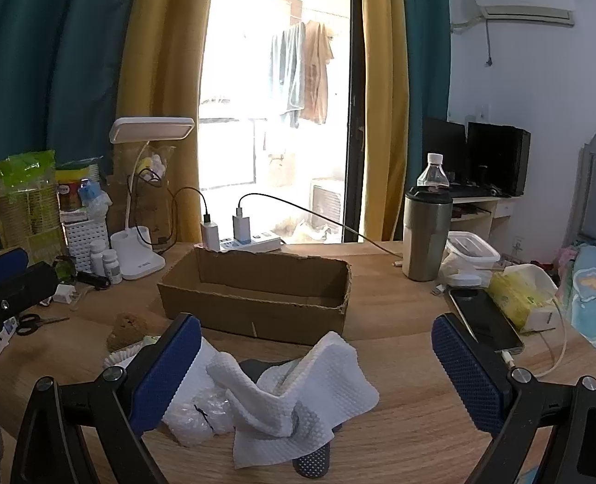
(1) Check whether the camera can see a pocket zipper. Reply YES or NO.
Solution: NO
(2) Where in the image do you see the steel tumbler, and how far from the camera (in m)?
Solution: (426, 237), 0.451 metres
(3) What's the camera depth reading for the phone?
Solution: It's roughly 0.347 metres from the lens.
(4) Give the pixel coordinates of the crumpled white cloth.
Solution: (301, 392)
